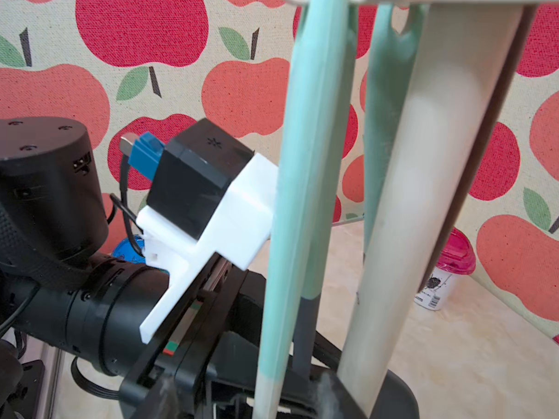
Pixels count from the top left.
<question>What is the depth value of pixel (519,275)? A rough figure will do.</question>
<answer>Around 59 centimeters.</answer>
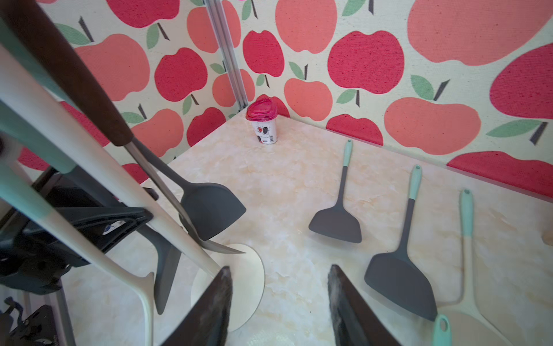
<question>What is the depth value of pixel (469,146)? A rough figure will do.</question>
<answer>Around 44 centimeters.</answer>
